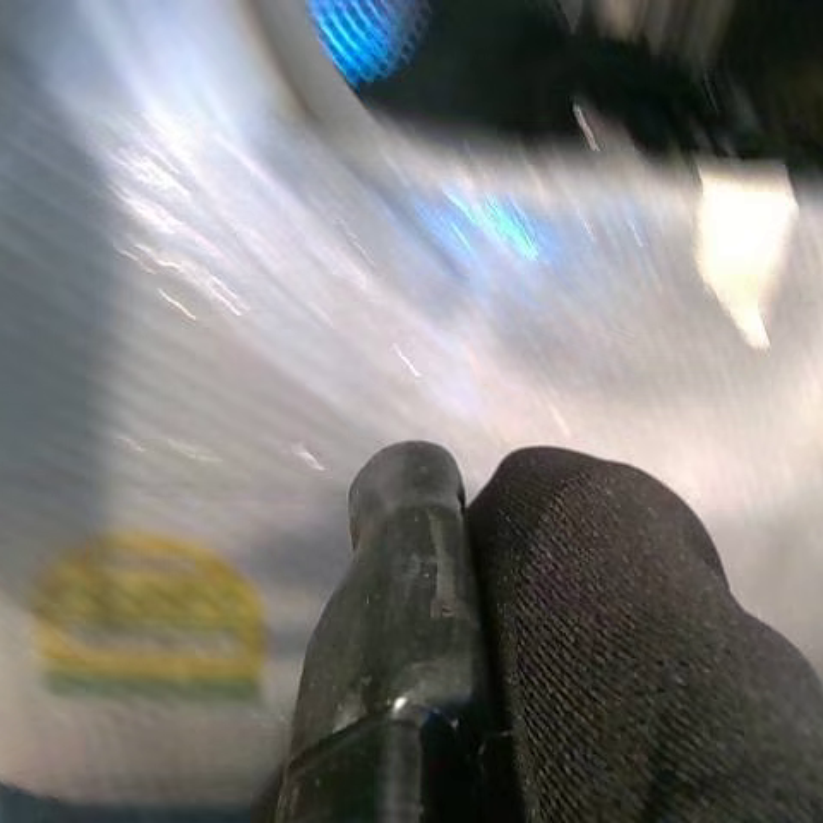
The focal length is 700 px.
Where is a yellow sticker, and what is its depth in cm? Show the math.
Pixel: (138, 612)
Endpoints: (34, 612), (260, 618)
Apparent size = sqrt((260 - 34)**2 + (618 - 612)**2) = 226 px
Actual size ~ 7.6 cm
Depth = focal length * actual size / apparent size = 700 * 7.6 / 226 = 23.5 cm
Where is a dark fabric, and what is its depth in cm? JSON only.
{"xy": [657, 702], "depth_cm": 5.6}
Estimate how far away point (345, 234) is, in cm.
21.1
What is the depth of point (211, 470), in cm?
22.3
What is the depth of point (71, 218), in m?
0.184
